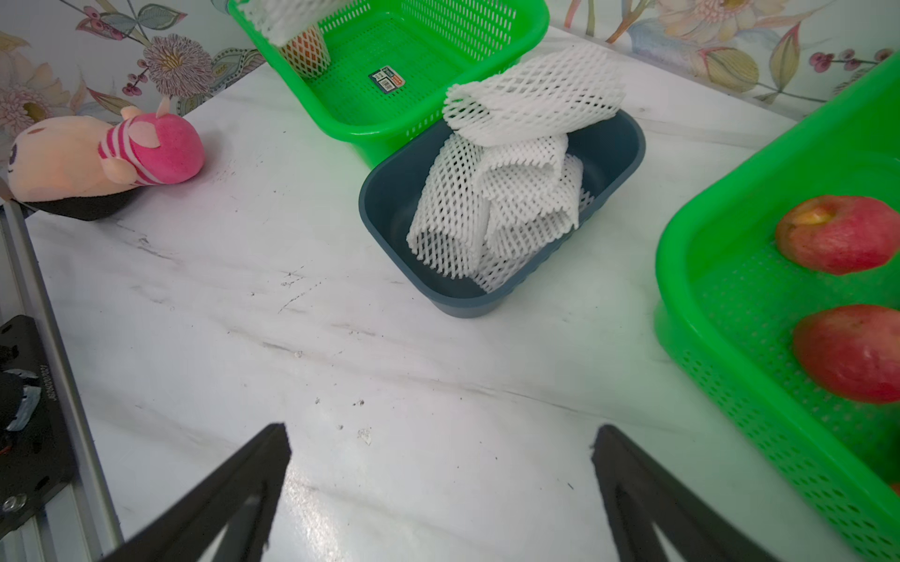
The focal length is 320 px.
- Can you tell how far the dark blue bin at 607,145 is from the camera in centimetres? Leave out the unit.
= 30.9
- pointing at the dark blue bin at 607,145: required horizontal and vertical move
In centimetres, please. Leave out the unit. Positive means right and down.
= +16.2, -5.2
